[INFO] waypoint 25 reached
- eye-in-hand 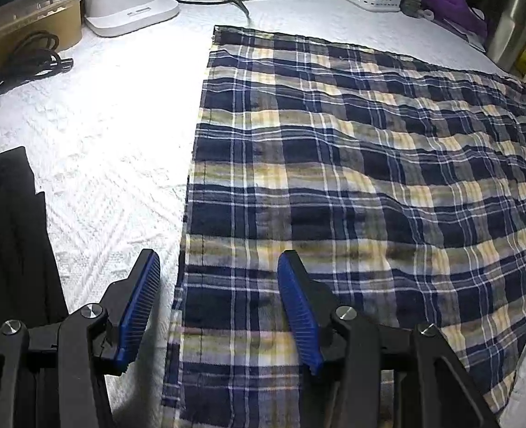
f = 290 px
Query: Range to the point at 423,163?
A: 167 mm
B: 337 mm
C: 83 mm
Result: A
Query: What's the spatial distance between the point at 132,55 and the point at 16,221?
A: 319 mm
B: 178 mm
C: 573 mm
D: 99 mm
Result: B
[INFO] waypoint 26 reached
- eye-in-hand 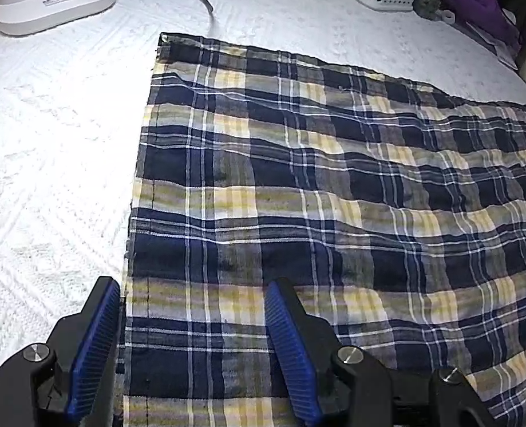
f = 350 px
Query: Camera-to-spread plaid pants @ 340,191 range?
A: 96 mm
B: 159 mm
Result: B
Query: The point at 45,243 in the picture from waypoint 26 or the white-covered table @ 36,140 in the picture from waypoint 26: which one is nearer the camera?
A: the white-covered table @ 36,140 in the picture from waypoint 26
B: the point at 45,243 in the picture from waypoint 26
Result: B
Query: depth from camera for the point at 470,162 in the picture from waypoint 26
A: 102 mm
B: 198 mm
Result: B
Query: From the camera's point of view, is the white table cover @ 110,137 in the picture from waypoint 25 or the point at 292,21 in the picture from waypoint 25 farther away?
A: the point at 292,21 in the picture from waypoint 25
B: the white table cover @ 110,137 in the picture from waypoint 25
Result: A
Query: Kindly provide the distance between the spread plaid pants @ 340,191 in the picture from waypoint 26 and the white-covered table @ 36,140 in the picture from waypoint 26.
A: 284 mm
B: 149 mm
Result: B
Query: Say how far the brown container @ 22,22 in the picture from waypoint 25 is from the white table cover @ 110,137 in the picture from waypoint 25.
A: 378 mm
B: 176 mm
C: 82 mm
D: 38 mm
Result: B
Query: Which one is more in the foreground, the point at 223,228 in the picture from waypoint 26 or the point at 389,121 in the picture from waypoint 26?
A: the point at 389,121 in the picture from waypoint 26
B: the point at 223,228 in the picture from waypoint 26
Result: B
